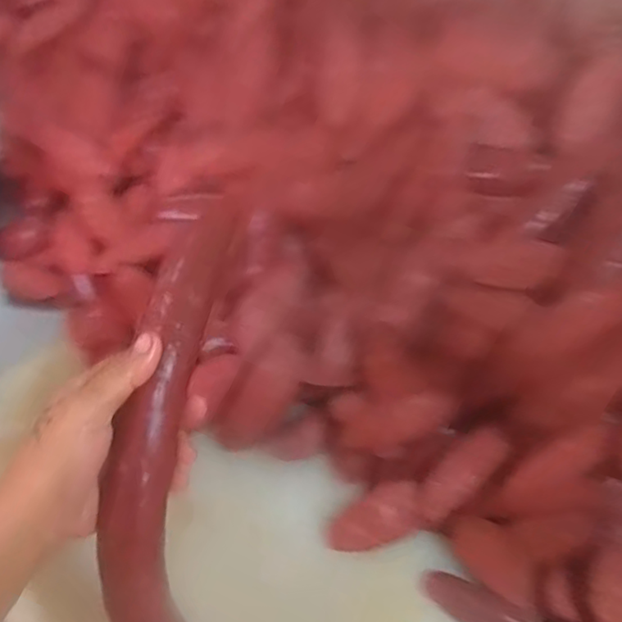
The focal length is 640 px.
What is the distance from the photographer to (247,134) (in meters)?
0.591

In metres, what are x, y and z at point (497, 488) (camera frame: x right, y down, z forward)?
(0.128, 0.132, 0.485)

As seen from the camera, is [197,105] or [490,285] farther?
[197,105]

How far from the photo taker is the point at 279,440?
1.675ft

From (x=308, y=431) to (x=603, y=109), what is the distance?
12.45 inches

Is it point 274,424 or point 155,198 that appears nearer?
point 274,424

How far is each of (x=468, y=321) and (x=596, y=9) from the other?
276 millimetres

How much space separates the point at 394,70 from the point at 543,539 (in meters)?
0.371

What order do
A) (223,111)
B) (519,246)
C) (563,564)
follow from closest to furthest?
(563,564) → (519,246) → (223,111)

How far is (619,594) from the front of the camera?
45.8cm

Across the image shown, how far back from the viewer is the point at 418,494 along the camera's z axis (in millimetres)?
490

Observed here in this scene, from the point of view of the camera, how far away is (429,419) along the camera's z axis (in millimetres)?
502

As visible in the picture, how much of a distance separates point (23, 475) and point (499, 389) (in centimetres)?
33.6

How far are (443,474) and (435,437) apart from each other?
0.033m

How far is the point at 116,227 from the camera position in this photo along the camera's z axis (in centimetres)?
58.6

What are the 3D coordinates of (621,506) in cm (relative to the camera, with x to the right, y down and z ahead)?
(20.3, 13.8, 47.6)

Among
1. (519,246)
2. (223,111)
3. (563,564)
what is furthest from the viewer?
(223,111)

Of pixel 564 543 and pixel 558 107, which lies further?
pixel 558 107

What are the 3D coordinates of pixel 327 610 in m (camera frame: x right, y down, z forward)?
(0.013, 0.219, 0.449)

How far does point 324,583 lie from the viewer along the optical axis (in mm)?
460

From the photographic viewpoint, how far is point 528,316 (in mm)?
500

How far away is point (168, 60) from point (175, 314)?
0.343 meters

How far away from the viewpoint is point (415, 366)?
1.677ft
